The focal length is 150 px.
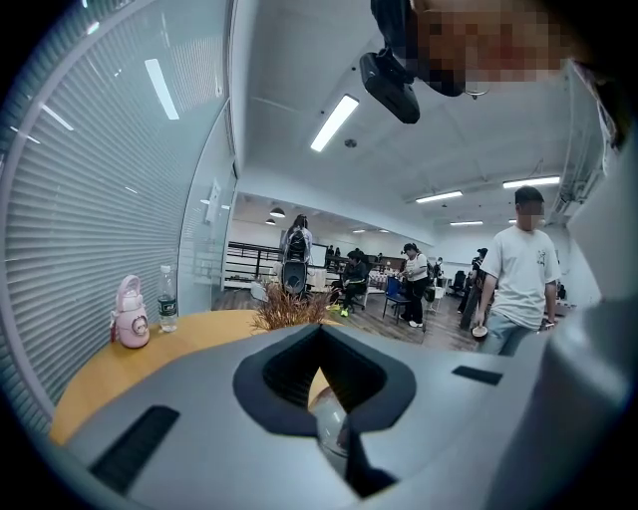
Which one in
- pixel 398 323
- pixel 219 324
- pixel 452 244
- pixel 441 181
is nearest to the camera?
pixel 219 324

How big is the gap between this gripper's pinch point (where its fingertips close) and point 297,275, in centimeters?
201.0

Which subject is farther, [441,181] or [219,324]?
[441,181]

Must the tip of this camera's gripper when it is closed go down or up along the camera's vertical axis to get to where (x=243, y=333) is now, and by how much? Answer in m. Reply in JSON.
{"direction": "down", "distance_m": 0.270}

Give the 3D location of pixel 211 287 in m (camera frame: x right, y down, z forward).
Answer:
(-1.662, 0.551, 2.022)

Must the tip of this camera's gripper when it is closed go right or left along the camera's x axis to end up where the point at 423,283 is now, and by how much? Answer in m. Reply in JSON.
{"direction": "right", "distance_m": 1.961}

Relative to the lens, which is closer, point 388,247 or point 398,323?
point 398,323

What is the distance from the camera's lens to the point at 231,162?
1875 mm

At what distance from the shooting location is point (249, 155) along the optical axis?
2880 mm

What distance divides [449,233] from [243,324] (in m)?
6.817

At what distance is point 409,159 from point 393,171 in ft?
2.105

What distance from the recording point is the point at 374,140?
277.3 cm

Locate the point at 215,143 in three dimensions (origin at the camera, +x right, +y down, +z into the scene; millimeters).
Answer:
(-981, -1035, 1081)

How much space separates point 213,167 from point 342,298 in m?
2.946

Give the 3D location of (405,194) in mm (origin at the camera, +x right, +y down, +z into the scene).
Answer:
(3077, -2048, 4729)

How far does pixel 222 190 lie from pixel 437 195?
4574mm

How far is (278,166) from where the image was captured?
10.453 ft

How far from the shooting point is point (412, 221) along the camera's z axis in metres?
5.169

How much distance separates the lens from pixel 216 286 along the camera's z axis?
2406mm

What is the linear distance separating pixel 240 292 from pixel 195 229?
2.234 m

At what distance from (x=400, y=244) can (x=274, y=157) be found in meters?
4.595

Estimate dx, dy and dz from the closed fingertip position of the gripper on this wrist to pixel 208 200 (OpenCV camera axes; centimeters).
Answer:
(-119.4, -61.1, 125.7)

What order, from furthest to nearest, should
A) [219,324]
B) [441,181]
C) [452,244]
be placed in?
[452,244] > [441,181] > [219,324]

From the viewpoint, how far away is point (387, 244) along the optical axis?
5060 mm

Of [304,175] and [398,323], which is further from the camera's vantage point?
[304,175]

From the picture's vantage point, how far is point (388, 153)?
3072 millimetres

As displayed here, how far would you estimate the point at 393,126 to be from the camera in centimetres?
224.8
